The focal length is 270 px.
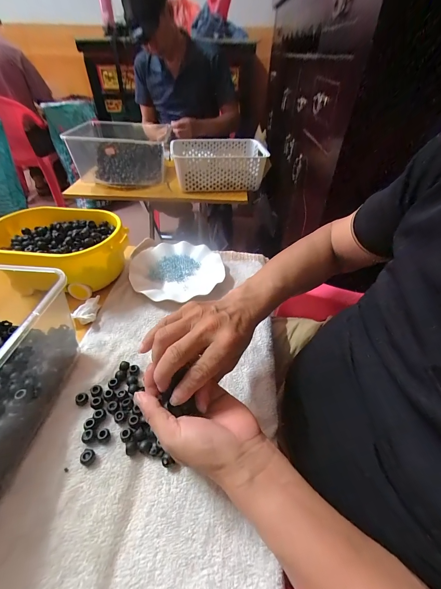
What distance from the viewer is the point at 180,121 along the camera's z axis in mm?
1135

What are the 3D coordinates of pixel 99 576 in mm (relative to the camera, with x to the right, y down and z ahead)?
(-109, 252, 238)

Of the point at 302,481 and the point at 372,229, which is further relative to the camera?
the point at 372,229

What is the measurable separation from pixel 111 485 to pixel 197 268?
15.33 inches

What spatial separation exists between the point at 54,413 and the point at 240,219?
1179 mm

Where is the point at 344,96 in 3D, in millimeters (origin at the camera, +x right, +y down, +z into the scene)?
(307, -490, 658)

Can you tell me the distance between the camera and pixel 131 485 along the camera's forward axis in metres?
0.287

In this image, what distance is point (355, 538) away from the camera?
0.720 ft

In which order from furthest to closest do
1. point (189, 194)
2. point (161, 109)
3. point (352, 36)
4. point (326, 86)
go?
point (161, 109) > point (189, 194) > point (326, 86) > point (352, 36)

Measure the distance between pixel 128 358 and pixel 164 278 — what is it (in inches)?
7.46

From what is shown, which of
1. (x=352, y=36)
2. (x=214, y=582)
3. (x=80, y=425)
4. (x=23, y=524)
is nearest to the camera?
(x=214, y=582)

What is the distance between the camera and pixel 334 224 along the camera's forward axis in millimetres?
432

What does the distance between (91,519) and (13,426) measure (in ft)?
0.410

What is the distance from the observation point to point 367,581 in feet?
0.636

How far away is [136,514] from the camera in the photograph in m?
0.270

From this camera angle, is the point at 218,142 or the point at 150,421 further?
the point at 218,142

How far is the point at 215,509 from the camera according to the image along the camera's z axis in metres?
0.273

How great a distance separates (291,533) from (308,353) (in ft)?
0.738

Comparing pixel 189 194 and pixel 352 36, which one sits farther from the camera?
pixel 189 194

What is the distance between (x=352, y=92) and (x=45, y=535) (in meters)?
0.977

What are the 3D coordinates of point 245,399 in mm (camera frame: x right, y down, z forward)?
(34, 142, 361)

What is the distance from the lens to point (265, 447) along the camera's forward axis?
9.98 inches

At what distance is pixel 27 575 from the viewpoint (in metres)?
0.237
